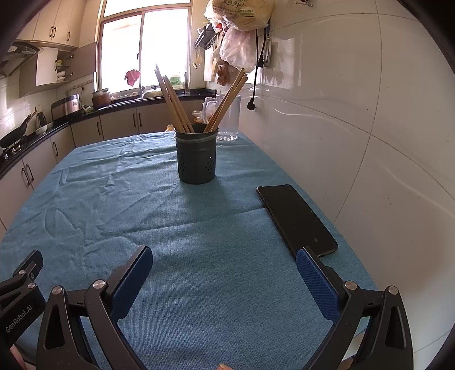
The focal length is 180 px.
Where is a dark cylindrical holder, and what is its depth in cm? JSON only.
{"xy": [196, 149], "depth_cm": 28.5}
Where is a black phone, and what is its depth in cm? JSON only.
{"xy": [301, 229], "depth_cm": 23.1}
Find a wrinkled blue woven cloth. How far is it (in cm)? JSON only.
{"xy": [225, 293], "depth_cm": 16.3}
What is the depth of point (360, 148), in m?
0.28
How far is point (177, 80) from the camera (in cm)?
161.3
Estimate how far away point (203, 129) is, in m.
0.33
